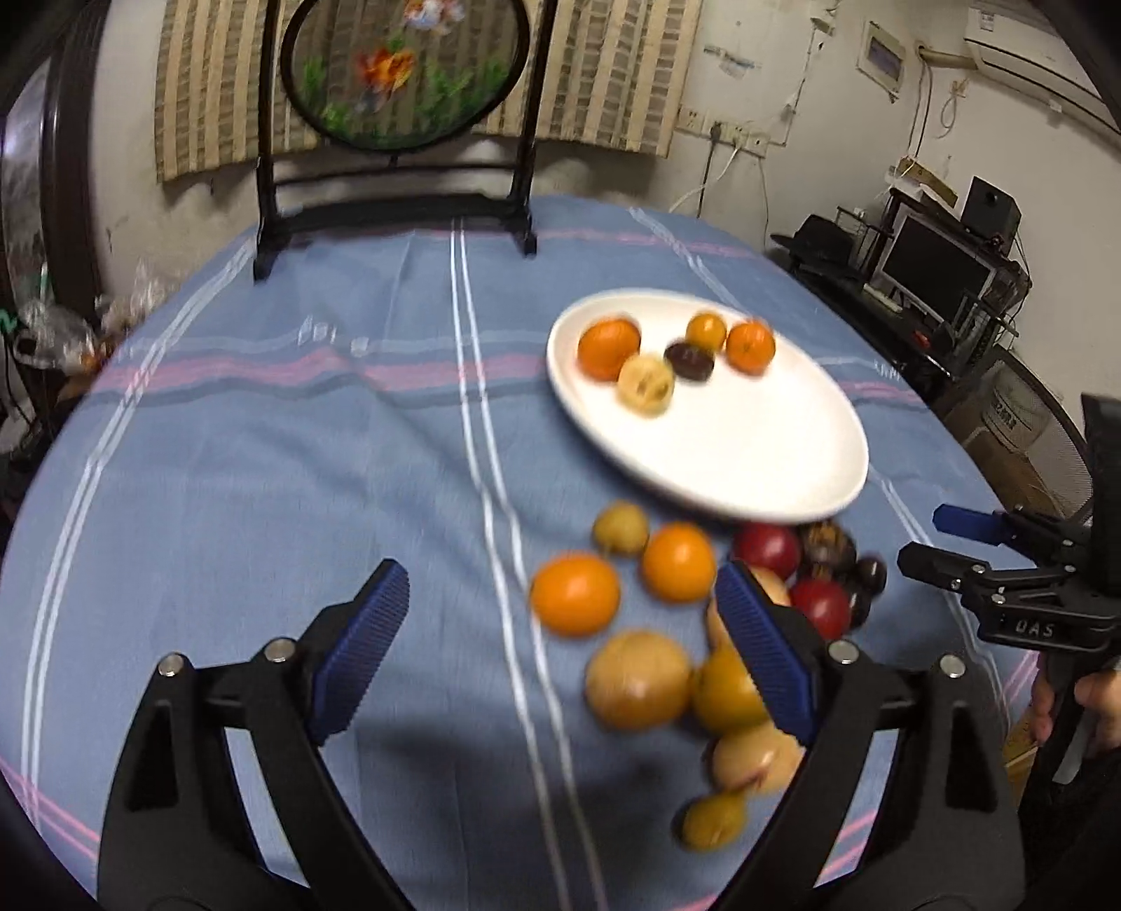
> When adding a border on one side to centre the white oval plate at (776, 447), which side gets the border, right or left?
right
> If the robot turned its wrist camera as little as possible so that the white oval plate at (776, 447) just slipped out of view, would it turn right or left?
left
